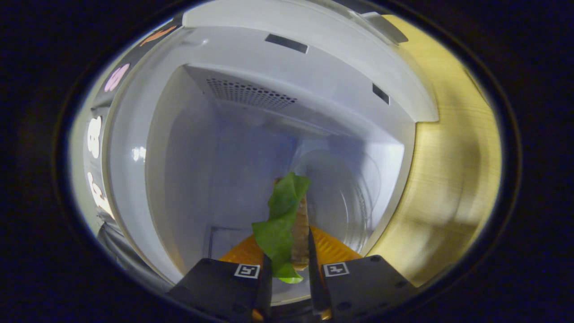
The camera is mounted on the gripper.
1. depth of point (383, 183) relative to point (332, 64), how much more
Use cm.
5.9 centimeters
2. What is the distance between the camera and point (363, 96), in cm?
8.1 centimeters
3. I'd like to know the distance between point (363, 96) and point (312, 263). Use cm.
13.3 centimeters
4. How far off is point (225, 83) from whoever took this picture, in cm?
7.7 centimeters
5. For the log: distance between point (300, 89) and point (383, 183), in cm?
12.9 centimeters
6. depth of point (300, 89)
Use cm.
7.1 centimeters
